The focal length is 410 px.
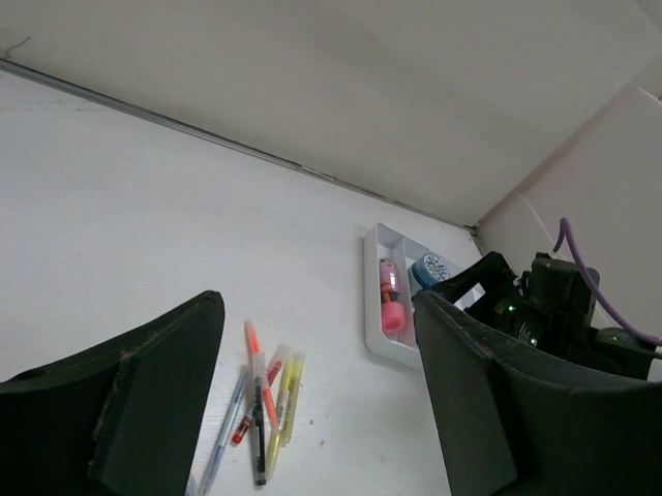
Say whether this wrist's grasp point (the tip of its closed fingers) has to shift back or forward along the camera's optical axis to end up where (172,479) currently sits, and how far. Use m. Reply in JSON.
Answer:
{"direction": "back", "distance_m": 0.047}

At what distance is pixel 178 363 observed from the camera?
0.351ft

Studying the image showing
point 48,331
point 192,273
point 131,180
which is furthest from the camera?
point 131,180

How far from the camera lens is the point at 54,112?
22.57 inches

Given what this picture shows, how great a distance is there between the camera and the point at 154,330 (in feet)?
0.34

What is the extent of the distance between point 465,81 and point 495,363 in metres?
0.80

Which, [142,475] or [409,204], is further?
[409,204]

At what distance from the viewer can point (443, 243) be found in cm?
95.6

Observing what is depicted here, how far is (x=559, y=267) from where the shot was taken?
0.46 meters

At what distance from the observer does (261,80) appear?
0.69 metres

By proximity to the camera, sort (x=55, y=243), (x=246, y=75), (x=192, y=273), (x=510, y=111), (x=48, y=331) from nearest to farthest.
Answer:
(x=48, y=331), (x=55, y=243), (x=192, y=273), (x=246, y=75), (x=510, y=111)

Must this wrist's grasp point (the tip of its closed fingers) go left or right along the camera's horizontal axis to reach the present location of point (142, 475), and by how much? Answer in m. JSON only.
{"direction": "left", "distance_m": 0.036}

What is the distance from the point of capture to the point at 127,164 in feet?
1.92

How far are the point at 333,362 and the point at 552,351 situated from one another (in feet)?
0.90

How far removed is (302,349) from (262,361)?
0.08 metres

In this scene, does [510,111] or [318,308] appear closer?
[318,308]

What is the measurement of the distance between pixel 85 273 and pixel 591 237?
94.4cm

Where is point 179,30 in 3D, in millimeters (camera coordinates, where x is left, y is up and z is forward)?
(232, 336, 601)

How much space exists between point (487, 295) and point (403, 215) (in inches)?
16.04

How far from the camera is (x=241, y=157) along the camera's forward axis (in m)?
0.74

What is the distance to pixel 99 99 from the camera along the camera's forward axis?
0.64 m

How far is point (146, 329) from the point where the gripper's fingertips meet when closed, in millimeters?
62

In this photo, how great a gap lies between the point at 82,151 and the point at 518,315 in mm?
623

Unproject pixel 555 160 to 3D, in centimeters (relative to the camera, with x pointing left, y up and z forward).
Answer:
(-54.3, 22.8, 98.1)

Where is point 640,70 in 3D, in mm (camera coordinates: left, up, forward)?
(-634, 378, 828)

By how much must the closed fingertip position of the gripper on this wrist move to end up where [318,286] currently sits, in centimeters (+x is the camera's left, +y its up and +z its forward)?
(1.9, -3.6, 49.1)

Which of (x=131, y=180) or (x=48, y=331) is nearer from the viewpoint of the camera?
(x=48, y=331)
